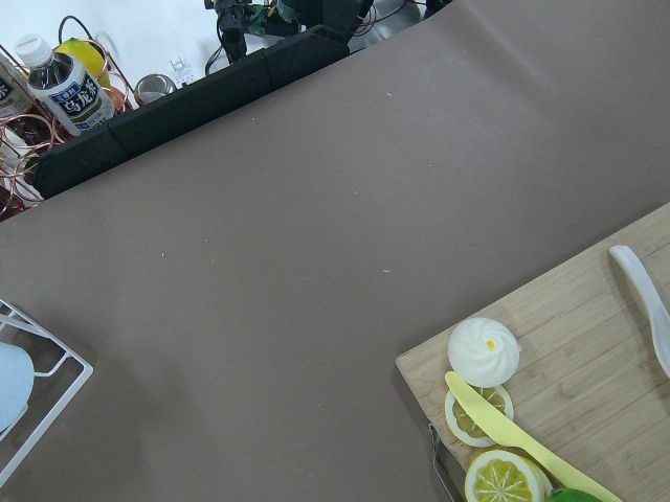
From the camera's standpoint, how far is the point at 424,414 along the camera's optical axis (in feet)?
1.404

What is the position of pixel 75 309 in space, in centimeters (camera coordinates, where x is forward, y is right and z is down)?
(49.2, -26.3, 5.6)

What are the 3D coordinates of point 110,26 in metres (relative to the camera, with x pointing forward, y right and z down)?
(0.721, -0.334, -0.338)

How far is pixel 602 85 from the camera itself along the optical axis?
21.97 inches

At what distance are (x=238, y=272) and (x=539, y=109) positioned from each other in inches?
15.00

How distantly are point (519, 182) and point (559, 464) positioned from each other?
0.910ft

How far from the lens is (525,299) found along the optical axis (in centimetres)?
45.5

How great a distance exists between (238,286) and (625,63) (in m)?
0.513

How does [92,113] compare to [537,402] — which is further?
[92,113]

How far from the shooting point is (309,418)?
0.440 metres

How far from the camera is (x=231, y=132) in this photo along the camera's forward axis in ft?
1.848

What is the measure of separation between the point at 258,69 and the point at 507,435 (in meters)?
0.450

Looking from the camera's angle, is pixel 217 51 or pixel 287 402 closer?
pixel 287 402

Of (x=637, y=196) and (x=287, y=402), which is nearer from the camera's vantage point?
(x=287, y=402)

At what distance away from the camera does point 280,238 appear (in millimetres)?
509

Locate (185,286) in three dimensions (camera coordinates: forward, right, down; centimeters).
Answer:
(49.5, -15.2, 3.3)

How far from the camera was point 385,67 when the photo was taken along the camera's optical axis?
0.585 m

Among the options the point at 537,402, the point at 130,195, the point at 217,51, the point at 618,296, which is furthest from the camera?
the point at 217,51

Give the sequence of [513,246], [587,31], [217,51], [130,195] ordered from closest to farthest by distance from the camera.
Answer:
[513,246], [130,195], [587,31], [217,51]

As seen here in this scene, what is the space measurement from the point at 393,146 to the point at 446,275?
160 millimetres

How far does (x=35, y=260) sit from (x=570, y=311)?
541 millimetres

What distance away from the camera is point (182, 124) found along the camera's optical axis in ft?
1.823

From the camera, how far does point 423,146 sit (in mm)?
541
